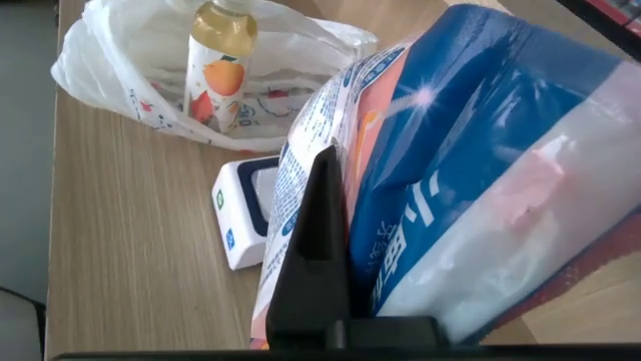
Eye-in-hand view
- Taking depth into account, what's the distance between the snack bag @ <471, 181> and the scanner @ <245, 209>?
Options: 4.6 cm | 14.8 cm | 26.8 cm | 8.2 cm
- 26.8 cm
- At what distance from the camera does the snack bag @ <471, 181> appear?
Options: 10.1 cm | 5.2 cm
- 5.2 cm
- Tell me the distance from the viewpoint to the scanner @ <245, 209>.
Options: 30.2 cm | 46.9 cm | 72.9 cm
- 30.2 cm
